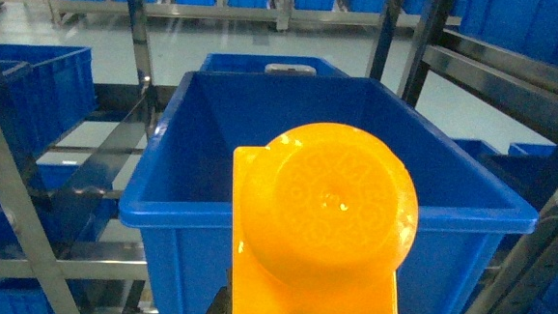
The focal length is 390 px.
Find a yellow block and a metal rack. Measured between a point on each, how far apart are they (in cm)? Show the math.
Yellow block: at (321, 284), depth ≈ 6.4 cm
Metal rack: at (12, 196), depth ≈ 44.1 cm
Difference in the image plane ≈ 29.3 cm
Depth difference = 44.1 − 6.4 = 37.7 cm
Total distance = √(difference in the image plane² + depth difference²) = √(29.3² + 37.7²) = 47.7 cm
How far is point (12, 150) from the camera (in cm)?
41.0
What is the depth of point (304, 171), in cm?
6.2
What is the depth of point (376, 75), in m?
1.08
